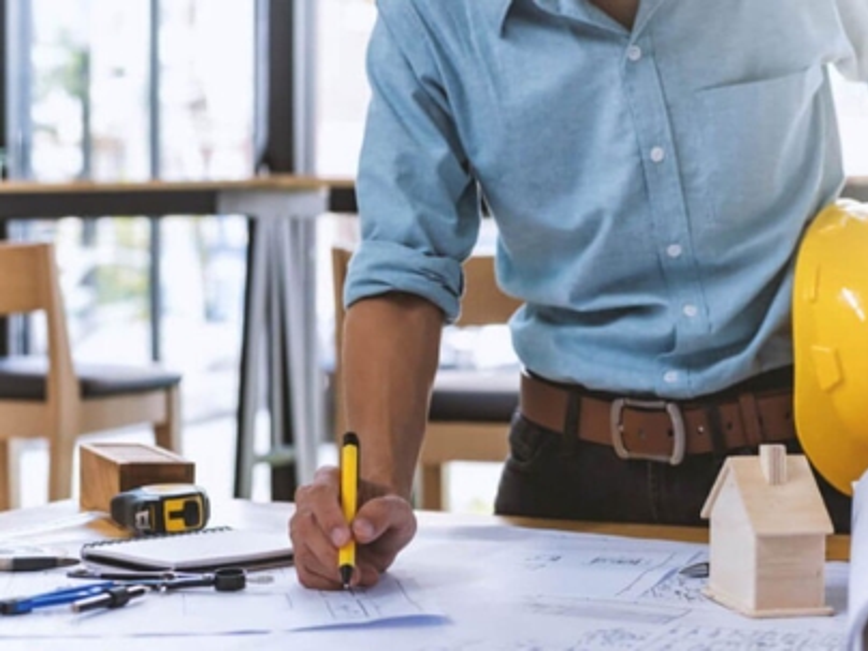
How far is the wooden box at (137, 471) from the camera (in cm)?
246.0
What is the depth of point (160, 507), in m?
2.343
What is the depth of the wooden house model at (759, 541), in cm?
200.5
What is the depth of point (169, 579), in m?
2.116
